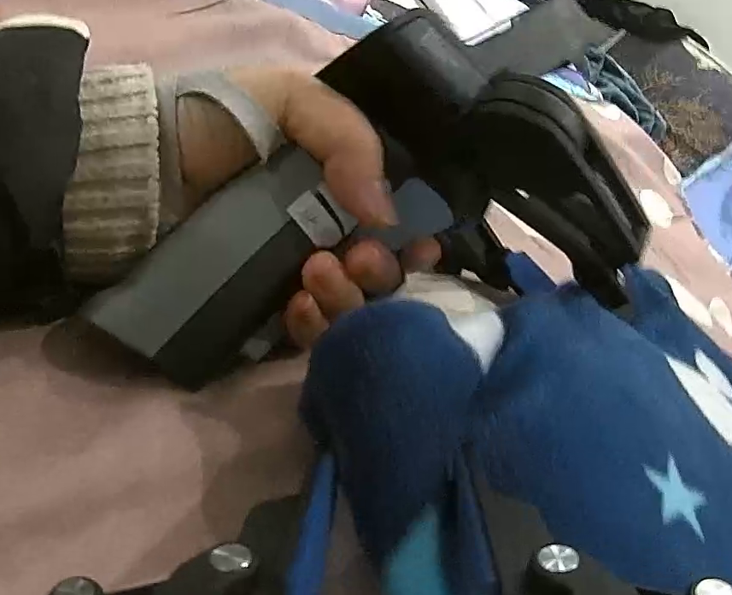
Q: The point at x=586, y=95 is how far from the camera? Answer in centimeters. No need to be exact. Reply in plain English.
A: I'd say 79 cm.
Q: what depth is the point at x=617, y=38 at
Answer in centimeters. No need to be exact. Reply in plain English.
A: Approximately 125 cm.
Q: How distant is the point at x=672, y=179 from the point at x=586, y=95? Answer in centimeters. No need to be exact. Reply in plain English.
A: 23 cm or so.
